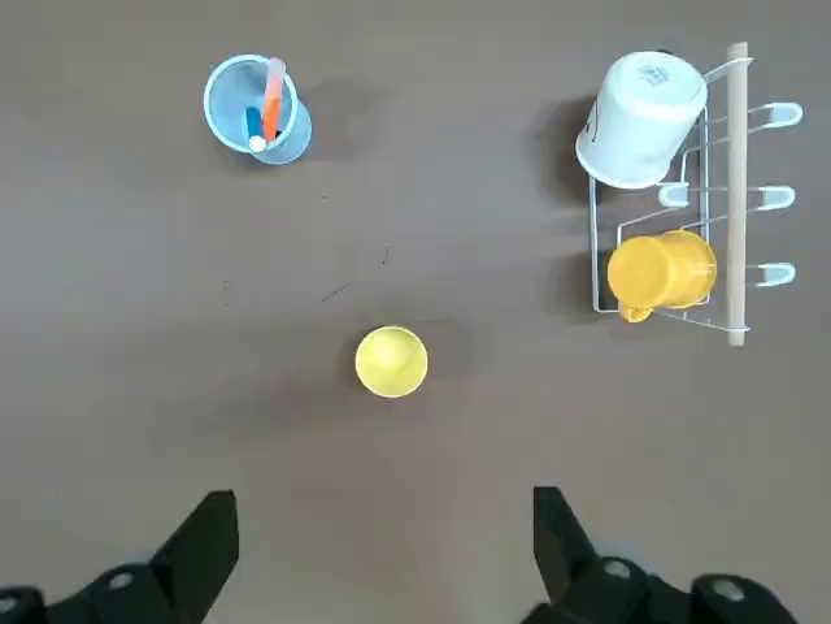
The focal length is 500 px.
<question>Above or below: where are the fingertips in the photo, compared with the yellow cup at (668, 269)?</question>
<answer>below</answer>
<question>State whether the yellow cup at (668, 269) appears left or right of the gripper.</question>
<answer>right</answer>
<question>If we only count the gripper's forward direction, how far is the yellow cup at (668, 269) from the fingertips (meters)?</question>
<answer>0.290 m</answer>
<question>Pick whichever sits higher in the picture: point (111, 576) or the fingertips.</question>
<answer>the fingertips</answer>
